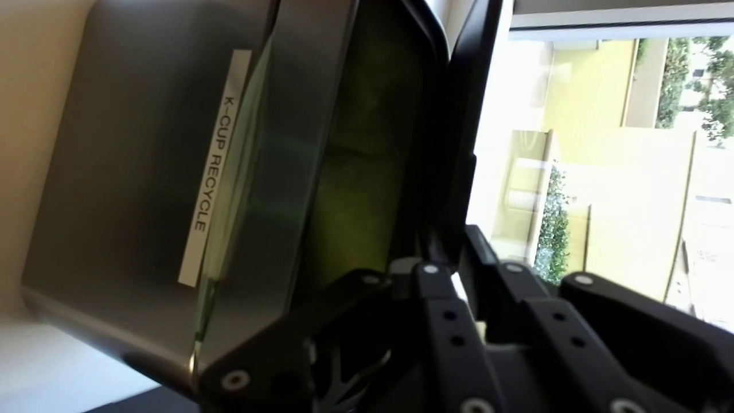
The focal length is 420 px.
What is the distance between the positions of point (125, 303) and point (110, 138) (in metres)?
0.101

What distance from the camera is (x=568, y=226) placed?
2.721 metres

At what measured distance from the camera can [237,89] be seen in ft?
0.709

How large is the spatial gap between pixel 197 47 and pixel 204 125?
46mm

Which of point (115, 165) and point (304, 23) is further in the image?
point (115, 165)

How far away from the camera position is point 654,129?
8.088 ft

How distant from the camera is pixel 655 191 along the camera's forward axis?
8.219 ft

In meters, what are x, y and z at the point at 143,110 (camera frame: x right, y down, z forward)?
(-0.133, -0.057, 0.247)

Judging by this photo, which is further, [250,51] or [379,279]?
[250,51]

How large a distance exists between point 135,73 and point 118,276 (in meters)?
0.121

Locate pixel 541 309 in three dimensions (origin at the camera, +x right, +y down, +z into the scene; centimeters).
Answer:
(4.1, 2.4, 10.0)

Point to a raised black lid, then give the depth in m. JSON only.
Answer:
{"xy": [464, 127], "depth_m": 0.159}

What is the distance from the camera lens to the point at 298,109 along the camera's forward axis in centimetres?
19.7

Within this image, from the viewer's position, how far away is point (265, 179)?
20.1 centimetres

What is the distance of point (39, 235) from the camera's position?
0.280 meters

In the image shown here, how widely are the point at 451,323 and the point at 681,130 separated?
2.971m

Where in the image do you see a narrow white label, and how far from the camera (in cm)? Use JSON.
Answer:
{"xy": [212, 166], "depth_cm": 21.7}

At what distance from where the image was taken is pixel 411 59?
0.801 ft

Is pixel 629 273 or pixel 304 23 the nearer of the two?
pixel 304 23

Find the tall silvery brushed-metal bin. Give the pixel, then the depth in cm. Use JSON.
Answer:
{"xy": [287, 154], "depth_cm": 19.7}
